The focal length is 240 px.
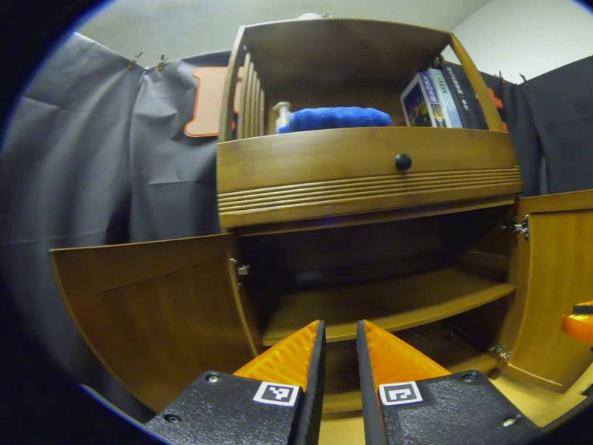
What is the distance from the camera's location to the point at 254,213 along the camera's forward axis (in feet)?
1.084

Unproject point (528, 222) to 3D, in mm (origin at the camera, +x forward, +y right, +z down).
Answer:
(266, 400, 6)

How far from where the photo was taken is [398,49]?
479 mm

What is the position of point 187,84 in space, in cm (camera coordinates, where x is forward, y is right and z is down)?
(70.9, -46.1, -58.4)

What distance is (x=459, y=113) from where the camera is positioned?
401mm

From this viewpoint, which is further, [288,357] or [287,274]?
[287,274]

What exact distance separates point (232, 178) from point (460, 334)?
2.545 feet

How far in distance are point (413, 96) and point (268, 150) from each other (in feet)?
1.680

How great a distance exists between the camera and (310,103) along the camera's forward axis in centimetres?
73.3

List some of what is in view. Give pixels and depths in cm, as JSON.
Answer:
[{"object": "wooden shoe cabinet", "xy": [365, 171], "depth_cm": 32.2}, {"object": "blue cloth", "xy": [332, 119], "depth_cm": 35.8}, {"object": "inner shelf", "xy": [388, 302], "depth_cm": 44.9}, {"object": "black knob", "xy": [403, 162], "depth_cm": 30.0}]

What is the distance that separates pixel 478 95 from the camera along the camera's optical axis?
33.5 cm

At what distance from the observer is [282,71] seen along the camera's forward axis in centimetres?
64.1

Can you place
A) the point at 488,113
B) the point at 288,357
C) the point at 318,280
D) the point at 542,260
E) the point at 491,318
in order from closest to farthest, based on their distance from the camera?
the point at 288,357 < the point at 542,260 < the point at 488,113 < the point at 491,318 < the point at 318,280

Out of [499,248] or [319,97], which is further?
[319,97]

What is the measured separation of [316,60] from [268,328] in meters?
0.830

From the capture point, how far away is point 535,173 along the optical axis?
0.643 m

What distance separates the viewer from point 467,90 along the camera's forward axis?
39.3cm

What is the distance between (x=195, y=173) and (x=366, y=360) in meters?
0.733
